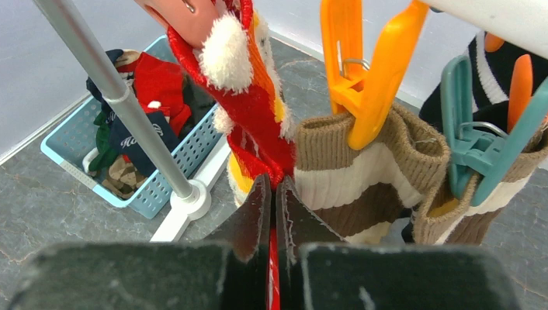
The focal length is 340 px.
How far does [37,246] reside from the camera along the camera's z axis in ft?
1.725

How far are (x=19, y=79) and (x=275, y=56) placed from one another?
0.499m

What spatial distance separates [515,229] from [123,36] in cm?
82.5

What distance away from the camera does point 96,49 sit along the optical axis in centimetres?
26.5

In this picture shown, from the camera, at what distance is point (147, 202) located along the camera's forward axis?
0.489m

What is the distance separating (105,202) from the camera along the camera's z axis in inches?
21.71

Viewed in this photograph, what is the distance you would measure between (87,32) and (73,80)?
21.99 inches

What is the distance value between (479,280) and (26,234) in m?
0.664

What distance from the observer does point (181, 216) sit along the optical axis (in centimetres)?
49.9

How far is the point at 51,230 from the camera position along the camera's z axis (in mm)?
538

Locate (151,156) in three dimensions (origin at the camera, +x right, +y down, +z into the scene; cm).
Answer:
(-14.3, 0.1, 39.4)

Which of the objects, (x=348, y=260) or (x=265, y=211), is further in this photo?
(x=265, y=211)

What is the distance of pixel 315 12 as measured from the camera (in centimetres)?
61.9

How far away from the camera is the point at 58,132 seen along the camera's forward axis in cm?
53.9

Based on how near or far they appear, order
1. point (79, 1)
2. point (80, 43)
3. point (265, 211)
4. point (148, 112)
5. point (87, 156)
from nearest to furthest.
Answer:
point (265, 211) → point (80, 43) → point (148, 112) → point (87, 156) → point (79, 1)

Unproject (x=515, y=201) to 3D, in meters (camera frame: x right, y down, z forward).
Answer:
(0.341, 0.065, 0.469)

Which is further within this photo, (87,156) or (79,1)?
(79,1)

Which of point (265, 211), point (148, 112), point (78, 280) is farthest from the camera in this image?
point (148, 112)

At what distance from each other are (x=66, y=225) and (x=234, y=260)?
0.604 m

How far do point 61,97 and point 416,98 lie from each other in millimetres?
726

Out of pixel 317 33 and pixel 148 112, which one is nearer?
pixel 148 112

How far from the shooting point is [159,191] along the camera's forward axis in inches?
19.63

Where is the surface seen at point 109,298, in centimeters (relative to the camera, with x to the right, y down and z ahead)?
(-1.5, 1.3, 3.1)
